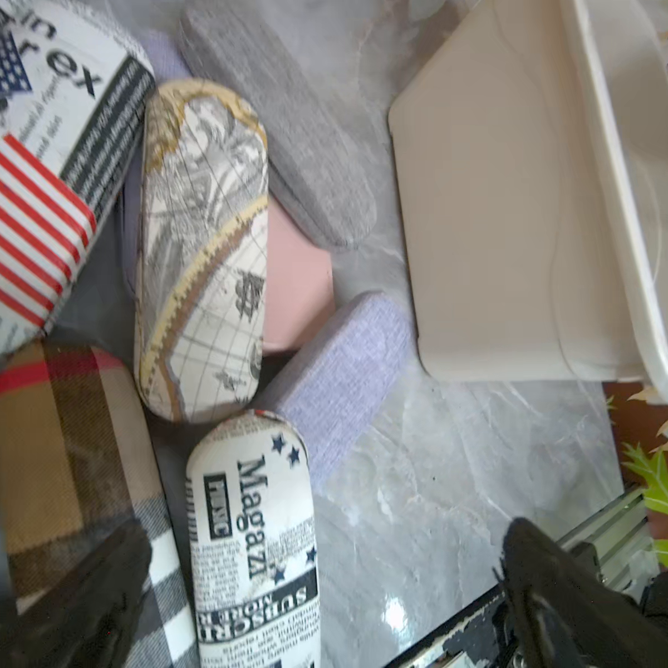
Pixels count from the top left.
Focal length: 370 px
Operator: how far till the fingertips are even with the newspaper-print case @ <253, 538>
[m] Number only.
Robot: 0.048
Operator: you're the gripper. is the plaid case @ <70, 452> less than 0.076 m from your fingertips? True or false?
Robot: False
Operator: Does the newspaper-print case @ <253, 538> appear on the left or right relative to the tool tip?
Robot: left
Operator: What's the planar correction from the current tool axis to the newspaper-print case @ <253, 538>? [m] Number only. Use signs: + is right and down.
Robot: (-0.032, 0.066)
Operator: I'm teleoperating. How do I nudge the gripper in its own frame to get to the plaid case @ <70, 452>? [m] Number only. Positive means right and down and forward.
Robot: (-0.106, 0.025, 0.056)
